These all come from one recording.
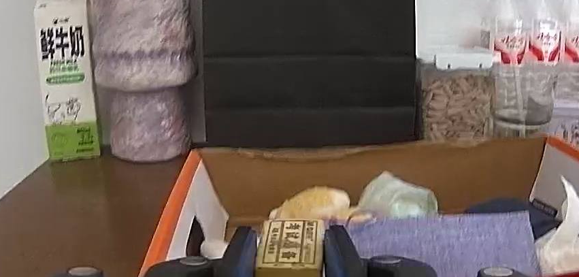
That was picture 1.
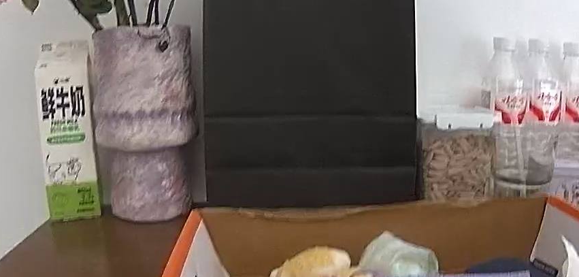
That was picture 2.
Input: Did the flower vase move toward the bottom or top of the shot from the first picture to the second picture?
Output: bottom
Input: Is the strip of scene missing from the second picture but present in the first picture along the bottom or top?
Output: bottom
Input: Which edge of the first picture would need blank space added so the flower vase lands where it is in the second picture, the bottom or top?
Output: top
